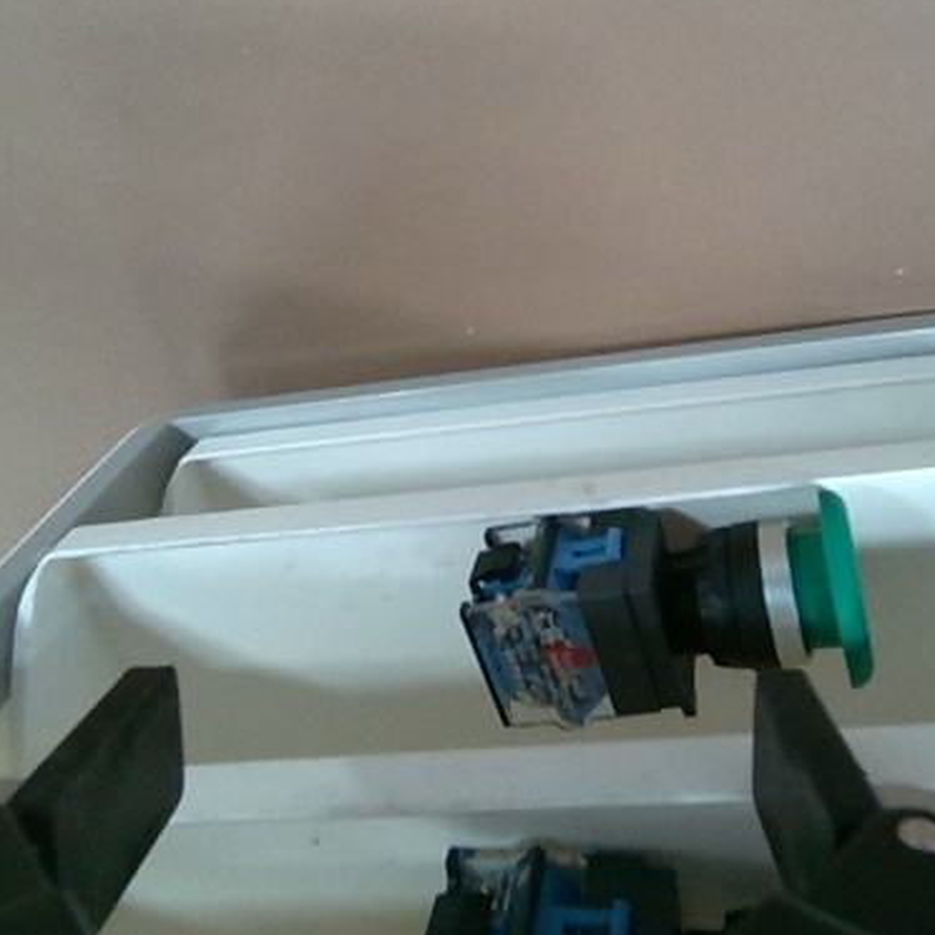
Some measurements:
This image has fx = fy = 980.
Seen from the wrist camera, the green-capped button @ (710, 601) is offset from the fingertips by 4.5 cm right.
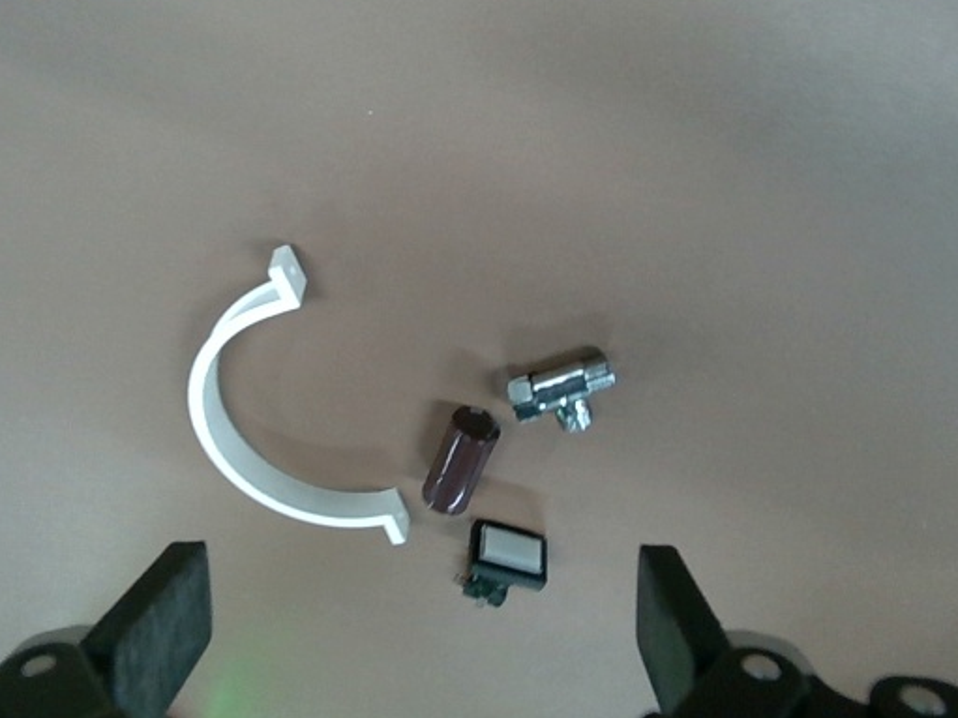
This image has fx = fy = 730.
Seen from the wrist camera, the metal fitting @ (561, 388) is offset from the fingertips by 6.0 cm right.
